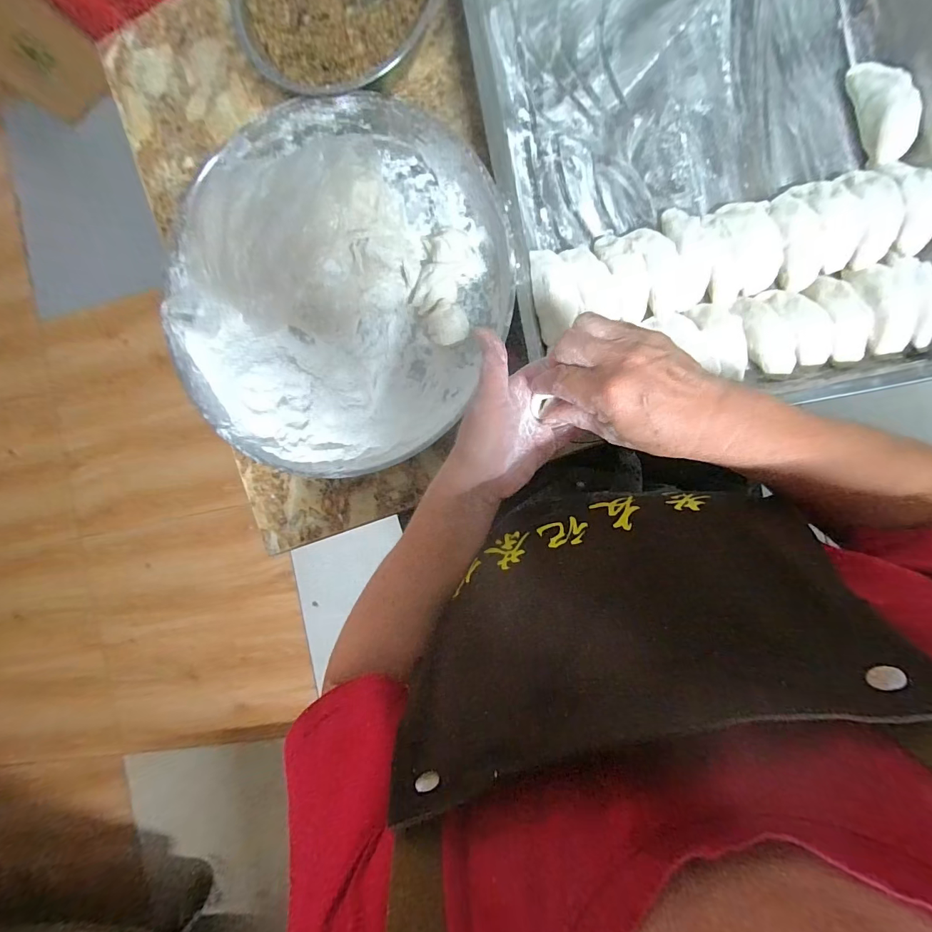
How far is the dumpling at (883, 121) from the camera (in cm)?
37.1
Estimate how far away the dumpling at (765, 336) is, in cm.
38.7
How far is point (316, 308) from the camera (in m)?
0.391
